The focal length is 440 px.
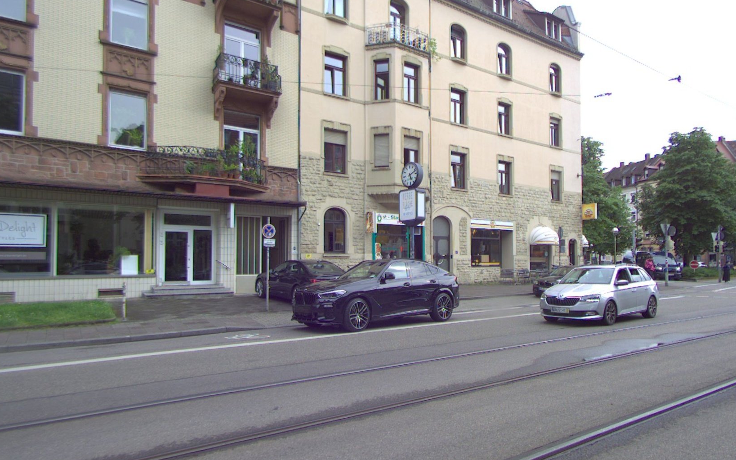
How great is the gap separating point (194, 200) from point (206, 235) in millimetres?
2530

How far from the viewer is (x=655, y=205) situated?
143 feet

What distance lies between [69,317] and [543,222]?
2583 centimetres

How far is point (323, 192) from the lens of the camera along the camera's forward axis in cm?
1993

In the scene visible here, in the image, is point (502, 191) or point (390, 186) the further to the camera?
point (502, 191)

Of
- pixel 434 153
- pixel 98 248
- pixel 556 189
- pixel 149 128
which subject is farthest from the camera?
pixel 556 189

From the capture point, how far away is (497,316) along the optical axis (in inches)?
466

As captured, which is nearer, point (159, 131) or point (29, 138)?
point (29, 138)

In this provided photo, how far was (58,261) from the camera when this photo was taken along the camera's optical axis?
676 inches

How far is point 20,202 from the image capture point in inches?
602

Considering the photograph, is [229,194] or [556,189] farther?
[556,189]

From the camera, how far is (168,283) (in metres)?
16.1

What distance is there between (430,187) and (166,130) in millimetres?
12752

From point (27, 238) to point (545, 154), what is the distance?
2709 centimetres

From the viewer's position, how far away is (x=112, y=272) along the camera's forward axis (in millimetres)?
15404

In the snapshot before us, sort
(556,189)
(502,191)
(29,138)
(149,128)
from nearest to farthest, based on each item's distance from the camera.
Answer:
1. (29,138)
2. (149,128)
3. (502,191)
4. (556,189)

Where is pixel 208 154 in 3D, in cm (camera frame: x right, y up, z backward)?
(-594, 272, -1682)

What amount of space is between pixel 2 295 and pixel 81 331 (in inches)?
270

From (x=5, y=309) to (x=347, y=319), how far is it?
25.8 feet

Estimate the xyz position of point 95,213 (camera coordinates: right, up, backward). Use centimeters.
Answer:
(-1199, 68, -1993)

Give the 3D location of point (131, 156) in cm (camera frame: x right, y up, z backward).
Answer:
(-833, 246, -1593)

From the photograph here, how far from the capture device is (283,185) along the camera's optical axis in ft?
62.1

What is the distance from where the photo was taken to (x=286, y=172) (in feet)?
62.5
